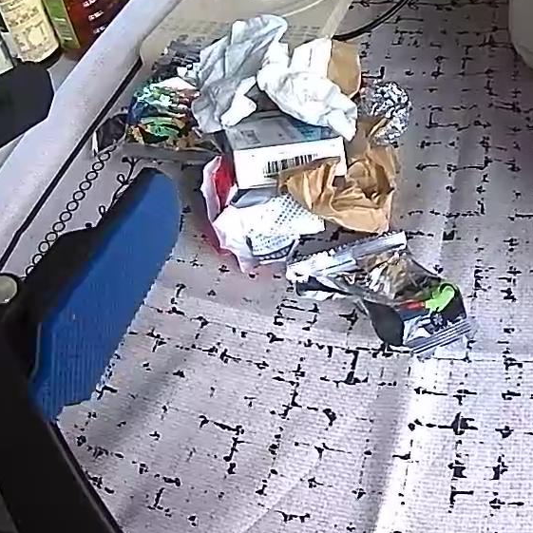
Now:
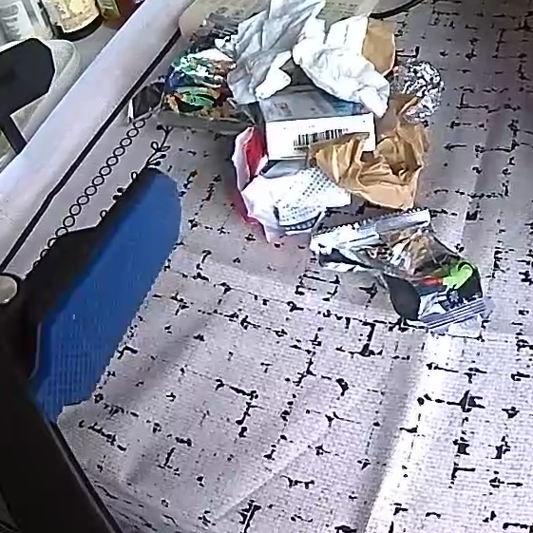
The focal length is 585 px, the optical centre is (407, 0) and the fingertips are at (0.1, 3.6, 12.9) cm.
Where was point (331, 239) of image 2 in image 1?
[307, 267]
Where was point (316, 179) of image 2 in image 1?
[288, 206]
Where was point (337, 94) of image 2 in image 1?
[304, 119]
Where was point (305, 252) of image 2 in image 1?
[281, 281]
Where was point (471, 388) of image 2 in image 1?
[462, 410]
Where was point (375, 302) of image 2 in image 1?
[357, 329]
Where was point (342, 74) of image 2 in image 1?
[308, 98]
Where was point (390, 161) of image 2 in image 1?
[362, 185]
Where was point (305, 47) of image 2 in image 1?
[269, 72]
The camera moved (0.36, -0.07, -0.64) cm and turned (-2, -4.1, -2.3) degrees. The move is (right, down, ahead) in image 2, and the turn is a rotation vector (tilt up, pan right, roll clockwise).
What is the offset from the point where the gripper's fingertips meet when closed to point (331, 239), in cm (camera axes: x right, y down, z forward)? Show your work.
Same point in image 1: (307, 267)
Lens distortion: too large to triangulate
Depth by eye ≈ 30.6 cm
Right of the camera ≈ -4.3 cm
Down from the camera ≈ 13.4 cm
Offset = (right, down, depth) - fingertips = (-4.3, 13.4, 30.6) - (0.1, 3.6, 12.9) = (-4.4, 9.8, 17.7) cm
Is that point where the fingertips would close? no
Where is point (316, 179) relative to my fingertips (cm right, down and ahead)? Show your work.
Same point in image 1: (288, 206)
Lens distortion: too large to triangulate
Depth by eye ≈ 32.5 cm
Right of the camera ≈ -5.2 cm
Down from the camera ≈ 10.3 cm
Offset = (right, down, depth) - fingertips = (-5.2, 10.3, 32.5) - (0.1, 3.6, 12.9) = (-5.3, 6.7, 19.6) cm
Is that point where the fingertips would close? no
